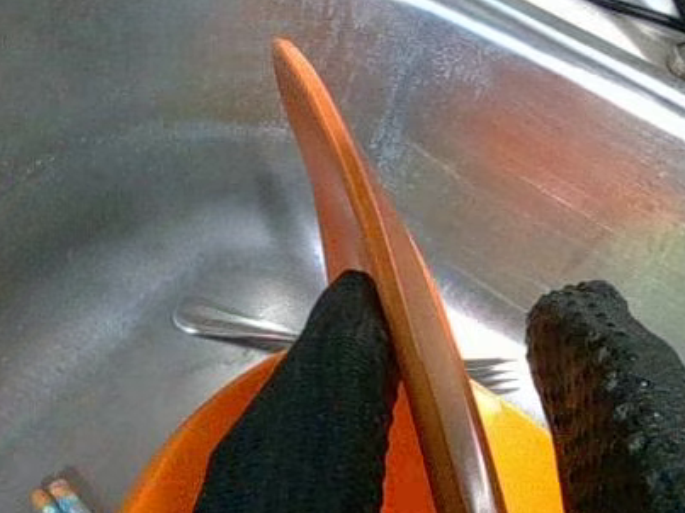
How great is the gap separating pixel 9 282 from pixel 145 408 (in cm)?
8.5

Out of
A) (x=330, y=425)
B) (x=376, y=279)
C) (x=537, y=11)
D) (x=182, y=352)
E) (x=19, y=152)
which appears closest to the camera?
(x=330, y=425)

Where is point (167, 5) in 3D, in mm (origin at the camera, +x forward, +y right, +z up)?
(279, -69, 99)

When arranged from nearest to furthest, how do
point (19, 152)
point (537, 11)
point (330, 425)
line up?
point (330, 425) → point (19, 152) → point (537, 11)

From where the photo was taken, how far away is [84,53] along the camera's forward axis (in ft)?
0.865

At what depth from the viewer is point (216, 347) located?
0.363 meters

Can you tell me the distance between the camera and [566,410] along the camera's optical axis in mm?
83

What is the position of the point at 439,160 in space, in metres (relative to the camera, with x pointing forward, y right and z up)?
(0.332, 0.048, 0.047)

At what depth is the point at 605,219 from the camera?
31.5 cm

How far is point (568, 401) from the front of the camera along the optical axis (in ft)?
0.271

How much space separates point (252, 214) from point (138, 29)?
0.116 meters

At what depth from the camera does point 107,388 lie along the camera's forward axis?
33.2 centimetres

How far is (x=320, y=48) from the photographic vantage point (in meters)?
0.310

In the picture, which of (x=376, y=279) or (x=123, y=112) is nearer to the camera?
(x=376, y=279)

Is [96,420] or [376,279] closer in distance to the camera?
[376,279]

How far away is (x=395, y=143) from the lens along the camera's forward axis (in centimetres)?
33.5

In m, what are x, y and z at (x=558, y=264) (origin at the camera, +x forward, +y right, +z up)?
(0.339, 0.110, -0.004)

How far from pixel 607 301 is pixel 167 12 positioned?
24.1 cm

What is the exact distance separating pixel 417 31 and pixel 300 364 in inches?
9.97

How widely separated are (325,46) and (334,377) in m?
0.258

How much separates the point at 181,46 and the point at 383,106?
9.3cm

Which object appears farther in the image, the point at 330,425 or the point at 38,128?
the point at 38,128

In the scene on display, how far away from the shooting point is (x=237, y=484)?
6.5cm
